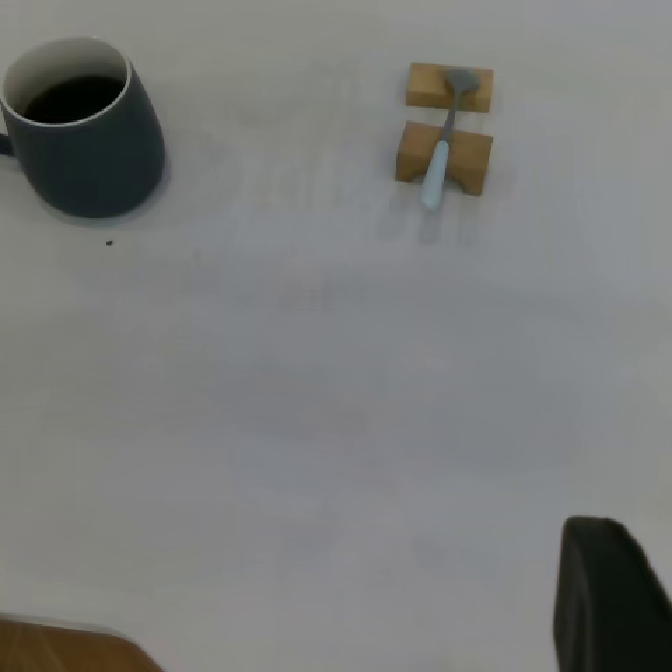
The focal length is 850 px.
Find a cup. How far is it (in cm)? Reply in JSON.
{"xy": [80, 133], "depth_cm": 50.4}
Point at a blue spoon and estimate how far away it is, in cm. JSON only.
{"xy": [443, 142], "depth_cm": 55.8}
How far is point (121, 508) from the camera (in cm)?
47.3
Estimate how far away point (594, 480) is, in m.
0.486
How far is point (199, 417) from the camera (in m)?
0.500
